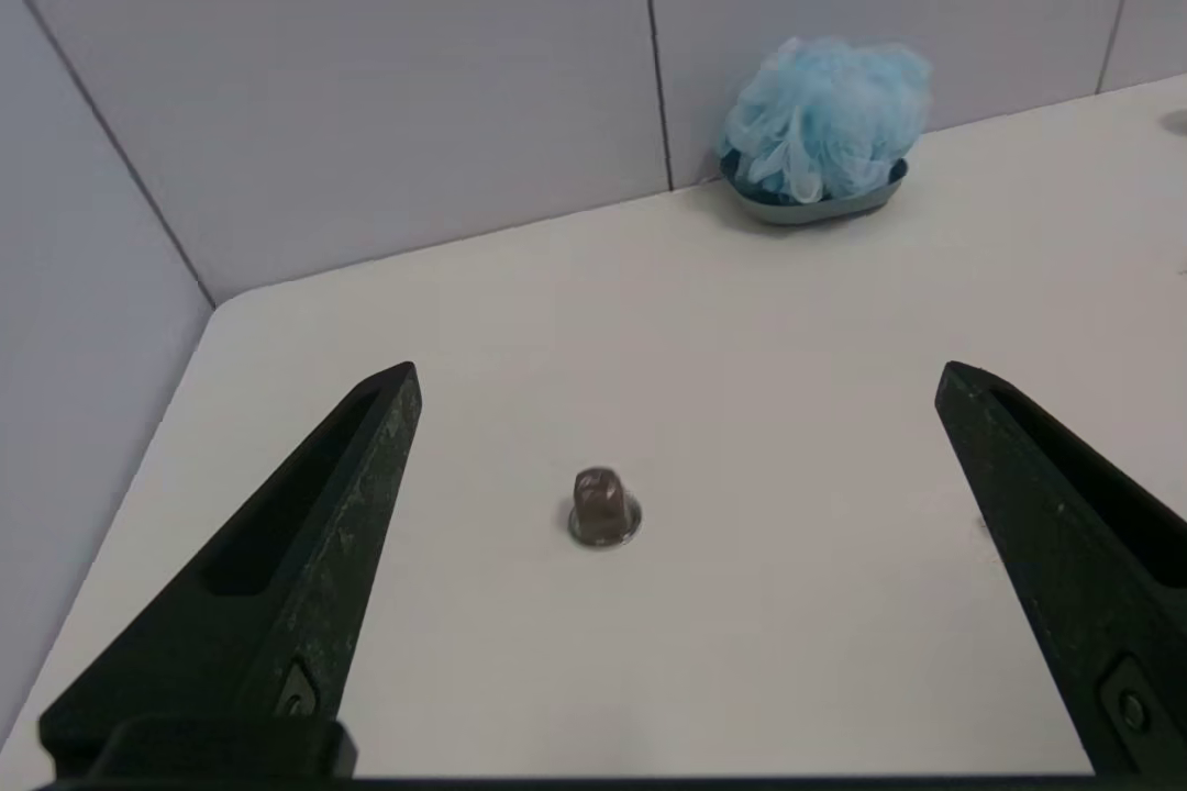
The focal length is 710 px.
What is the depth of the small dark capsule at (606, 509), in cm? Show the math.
Actual size ≈ 3.7 cm
Edges: (600, 547), (613, 469)
Size in the image = √((613 - 600)² + (547 - 469)²) = 79 px
Depth = focal length · actual size / size in the image = 710 · 3.7 / 79 = 33.3 cm
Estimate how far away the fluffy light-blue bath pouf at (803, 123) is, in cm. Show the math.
Actual size ≈ 13.6 cm
Edges: (728, 113), (918, 139)
Size in the image = √((918 - 728)² + (139 - 113)²) = 192 px
Depth = focal length · actual size / size in the image = 710 · 13.6 / 192 = 50.3 cm
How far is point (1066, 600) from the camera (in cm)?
8.7
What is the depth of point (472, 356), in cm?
47.2
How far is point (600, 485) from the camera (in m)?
0.320
